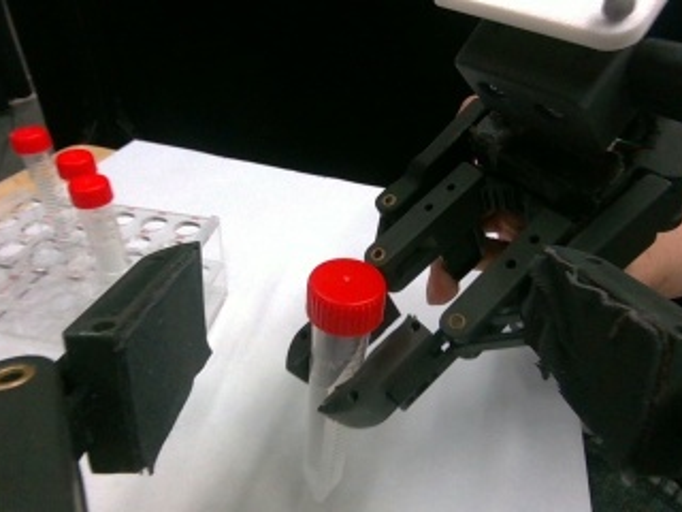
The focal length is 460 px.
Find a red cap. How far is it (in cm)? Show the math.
Location: (348, 284)
Edges: (307, 297), (384, 297)
Apparent span = 384 - 307 = 77 px
Physical span: about 2.0 cm
Distance from the camera = focal length * physical span / apparent span = 460 * 2.0 / 77 = 11.9 cm
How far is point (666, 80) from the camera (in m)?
0.113
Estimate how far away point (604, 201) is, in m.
0.133
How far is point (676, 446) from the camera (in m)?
0.066
